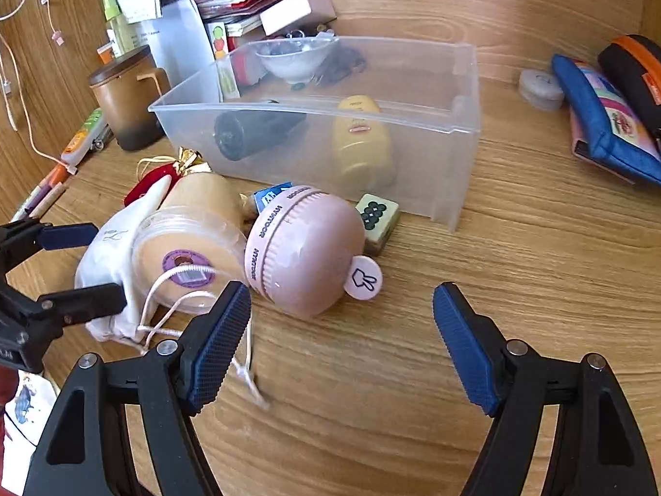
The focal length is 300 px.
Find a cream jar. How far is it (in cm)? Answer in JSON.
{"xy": [189, 248], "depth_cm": 13.3}
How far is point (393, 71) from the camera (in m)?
0.28
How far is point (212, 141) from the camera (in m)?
0.22
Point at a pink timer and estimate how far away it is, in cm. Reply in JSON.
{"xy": [306, 253], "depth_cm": 12.1}
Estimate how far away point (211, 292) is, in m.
0.15
